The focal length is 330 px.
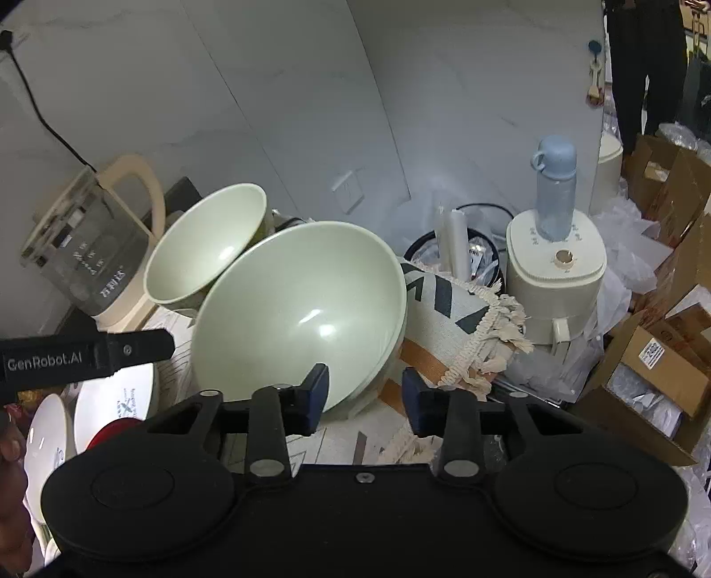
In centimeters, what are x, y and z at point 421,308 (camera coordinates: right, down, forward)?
(4.5, 1.2, 25.6)

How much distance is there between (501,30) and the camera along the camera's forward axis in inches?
18.08

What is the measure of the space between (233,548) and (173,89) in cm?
63.1

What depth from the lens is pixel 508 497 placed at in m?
0.045

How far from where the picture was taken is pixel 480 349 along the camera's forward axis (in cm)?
23.6

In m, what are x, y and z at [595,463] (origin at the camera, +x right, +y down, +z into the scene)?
(0.047, 0.035, 0.048)

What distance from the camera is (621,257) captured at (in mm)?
611

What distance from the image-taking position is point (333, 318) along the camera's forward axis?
10.02 inches

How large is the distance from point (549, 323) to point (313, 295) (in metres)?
0.536

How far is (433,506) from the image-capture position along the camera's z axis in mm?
47

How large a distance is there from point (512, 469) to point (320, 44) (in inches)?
32.35

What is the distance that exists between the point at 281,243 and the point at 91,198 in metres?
0.275

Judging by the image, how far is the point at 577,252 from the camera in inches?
20.42

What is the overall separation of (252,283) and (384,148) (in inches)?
31.16

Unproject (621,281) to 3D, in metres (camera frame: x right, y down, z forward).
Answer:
(0.600, -0.027, 0.600)

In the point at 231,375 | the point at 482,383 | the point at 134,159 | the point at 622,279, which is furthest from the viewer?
the point at 622,279

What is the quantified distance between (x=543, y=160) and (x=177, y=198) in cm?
61.7

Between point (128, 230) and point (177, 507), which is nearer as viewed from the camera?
point (177, 507)

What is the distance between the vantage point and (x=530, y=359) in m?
0.592

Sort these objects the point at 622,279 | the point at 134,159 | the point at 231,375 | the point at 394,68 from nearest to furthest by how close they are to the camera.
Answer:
1. the point at 231,375
2. the point at 134,159
3. the point at 622,279
4. the point at 394,68

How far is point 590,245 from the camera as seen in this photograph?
51.8 cm

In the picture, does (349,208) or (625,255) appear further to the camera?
(349,208)

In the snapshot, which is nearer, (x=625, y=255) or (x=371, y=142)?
(x=625, y=255)
